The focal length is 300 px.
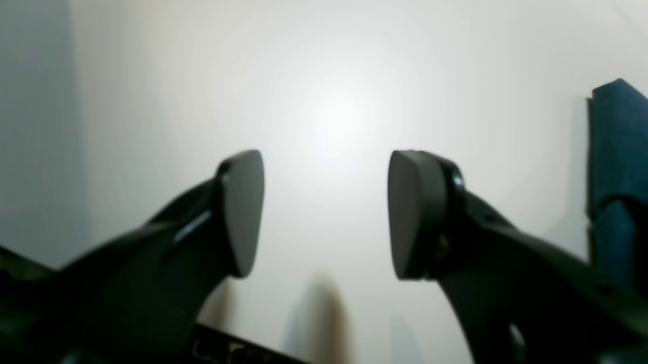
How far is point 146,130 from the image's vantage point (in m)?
0.19

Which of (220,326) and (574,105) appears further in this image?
(574,105)

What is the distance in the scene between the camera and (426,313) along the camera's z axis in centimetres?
16.7

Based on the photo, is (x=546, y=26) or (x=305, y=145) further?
(x=546, y=26)

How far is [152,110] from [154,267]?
6.40 inches

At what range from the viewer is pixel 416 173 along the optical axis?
3.36 inches

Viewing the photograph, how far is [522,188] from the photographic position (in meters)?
0.20

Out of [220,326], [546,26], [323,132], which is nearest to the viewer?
[220,326]

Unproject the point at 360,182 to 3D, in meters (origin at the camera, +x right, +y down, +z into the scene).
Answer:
(0.023, 0.000, 0.192)

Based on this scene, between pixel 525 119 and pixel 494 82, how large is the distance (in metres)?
0.04

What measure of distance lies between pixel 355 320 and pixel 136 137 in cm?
16.8

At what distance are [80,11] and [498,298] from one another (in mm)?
298

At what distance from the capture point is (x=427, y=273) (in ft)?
0.29

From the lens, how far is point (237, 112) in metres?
0.20

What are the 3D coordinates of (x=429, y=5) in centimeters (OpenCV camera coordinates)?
(9.0, -15.0, 25.8)

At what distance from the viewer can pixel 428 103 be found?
0.22 m

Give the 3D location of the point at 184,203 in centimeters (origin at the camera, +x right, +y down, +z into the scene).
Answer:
(-3.7, 0.6, 8.1)

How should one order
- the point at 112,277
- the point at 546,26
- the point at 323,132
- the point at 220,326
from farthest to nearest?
1. the point at 546,26
2. the point at 323,132
3. the point at 220,326
4. the point at 112,277

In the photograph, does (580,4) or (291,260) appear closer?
(291,260)

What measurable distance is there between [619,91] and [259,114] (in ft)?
0.87

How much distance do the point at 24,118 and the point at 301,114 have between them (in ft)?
0.55

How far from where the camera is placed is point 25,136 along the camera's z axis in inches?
7.07

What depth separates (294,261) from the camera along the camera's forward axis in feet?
0.56
